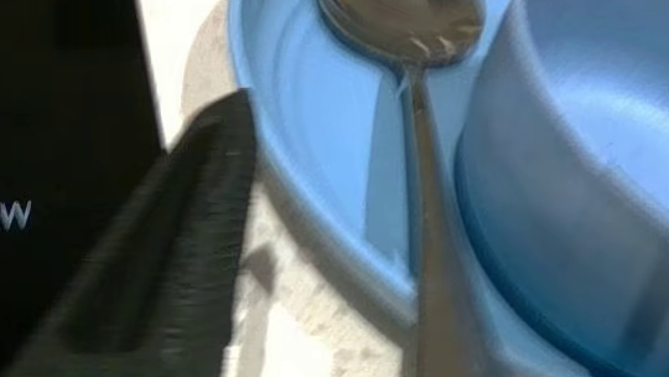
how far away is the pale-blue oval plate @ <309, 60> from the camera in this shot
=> Approx. 234 mm.
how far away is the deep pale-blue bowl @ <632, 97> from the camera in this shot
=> Approx. 248 mm.
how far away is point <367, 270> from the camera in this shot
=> Approx. 169 mm.
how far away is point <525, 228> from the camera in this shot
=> Approx. 176 mm.
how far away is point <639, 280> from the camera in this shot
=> Approx. 158 mm.
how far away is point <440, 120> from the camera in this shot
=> Approx. 229 mm.
